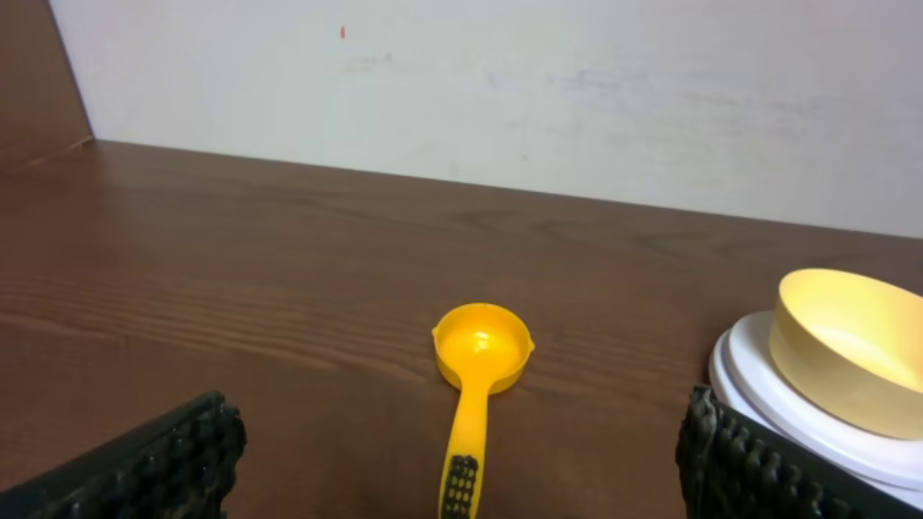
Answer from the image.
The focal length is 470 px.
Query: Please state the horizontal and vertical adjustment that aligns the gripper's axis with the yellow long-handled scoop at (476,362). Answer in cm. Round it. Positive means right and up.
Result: (1, -13)
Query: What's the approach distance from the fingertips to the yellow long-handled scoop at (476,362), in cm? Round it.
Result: 18
